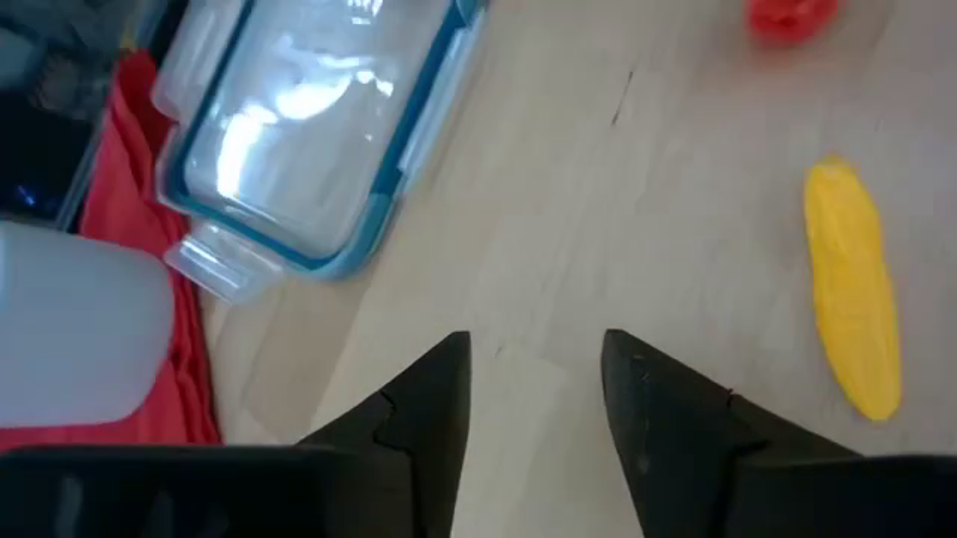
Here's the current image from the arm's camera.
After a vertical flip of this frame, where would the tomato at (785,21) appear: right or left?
right
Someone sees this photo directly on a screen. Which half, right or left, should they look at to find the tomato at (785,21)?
right
